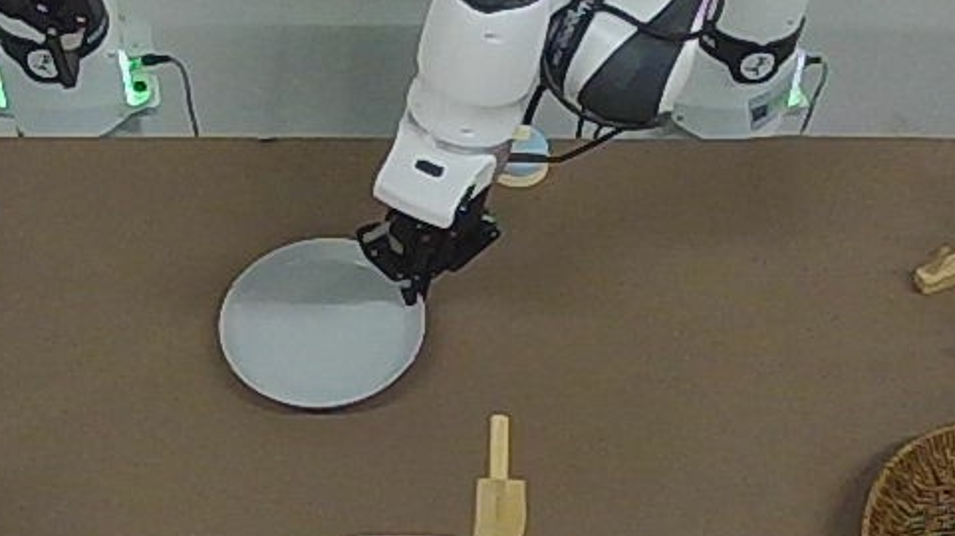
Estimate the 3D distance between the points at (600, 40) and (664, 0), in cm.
5.3
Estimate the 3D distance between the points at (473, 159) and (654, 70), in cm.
14.7
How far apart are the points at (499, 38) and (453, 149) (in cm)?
10.5
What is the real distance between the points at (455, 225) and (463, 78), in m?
0.160
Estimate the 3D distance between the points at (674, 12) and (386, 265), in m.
0.319
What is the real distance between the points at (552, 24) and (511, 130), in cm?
8.2
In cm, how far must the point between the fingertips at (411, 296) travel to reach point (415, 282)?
3.7
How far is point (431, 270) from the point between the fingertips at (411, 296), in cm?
5.1
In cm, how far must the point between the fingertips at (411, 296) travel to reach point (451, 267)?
5.7
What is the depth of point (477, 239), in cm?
106.2
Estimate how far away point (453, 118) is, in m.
0.897
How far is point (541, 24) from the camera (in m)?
0.845
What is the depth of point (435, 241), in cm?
104.5
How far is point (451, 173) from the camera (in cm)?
91.8
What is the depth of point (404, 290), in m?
1.098
